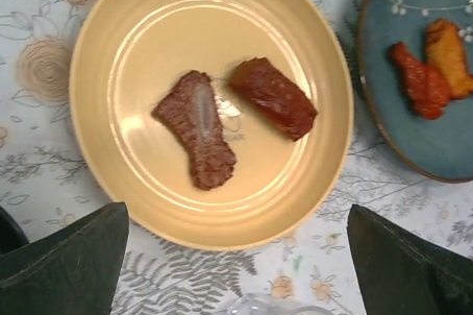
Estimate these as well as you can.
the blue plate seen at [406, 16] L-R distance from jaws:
15 cm right
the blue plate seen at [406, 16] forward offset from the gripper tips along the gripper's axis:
25 cm
